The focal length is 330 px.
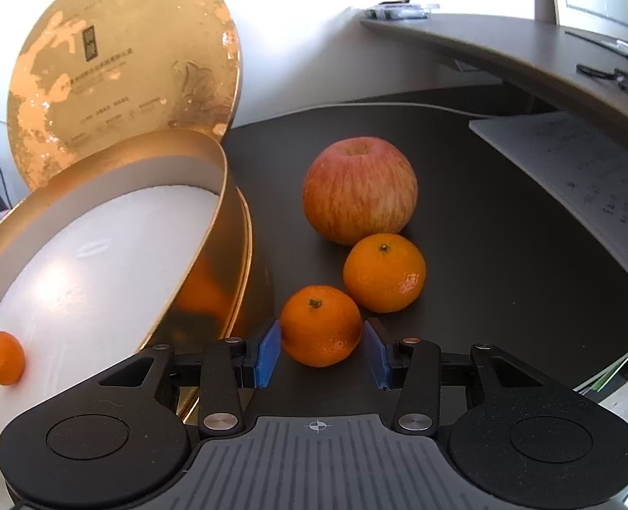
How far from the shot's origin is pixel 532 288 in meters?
0.182

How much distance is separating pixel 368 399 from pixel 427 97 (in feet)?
1.452

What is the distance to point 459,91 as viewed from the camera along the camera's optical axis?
1.454 feet

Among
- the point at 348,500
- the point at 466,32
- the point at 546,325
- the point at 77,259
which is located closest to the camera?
the point at 348,500

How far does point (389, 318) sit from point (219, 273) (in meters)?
0.103

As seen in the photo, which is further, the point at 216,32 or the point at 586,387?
the point at 216,32

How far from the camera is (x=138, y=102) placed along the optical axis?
0.320 metres

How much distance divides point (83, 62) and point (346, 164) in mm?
371

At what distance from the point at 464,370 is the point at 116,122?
1.374 feet

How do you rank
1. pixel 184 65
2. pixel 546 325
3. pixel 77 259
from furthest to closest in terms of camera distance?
1. pixel 184 65
2. pixel 77 259
3. pixel 546 325

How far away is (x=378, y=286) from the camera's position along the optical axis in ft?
0.577

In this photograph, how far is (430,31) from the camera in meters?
0.216

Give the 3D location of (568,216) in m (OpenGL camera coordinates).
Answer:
(0.215, 0.032, -0.217)

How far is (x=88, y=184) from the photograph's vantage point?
324 millimetres

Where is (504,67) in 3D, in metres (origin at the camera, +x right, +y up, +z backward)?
(0.109, 0.108, -0.143)

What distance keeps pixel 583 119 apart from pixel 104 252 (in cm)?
37.7

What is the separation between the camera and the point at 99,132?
12.80 inches

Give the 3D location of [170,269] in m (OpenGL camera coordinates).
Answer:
(-0.112, -0.012, -0.239)

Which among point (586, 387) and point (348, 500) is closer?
point (348, 500)

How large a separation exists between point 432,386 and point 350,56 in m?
0.482

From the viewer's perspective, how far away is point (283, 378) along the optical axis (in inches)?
6.93

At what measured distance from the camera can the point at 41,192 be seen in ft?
0.969

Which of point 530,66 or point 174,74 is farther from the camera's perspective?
point 174,74
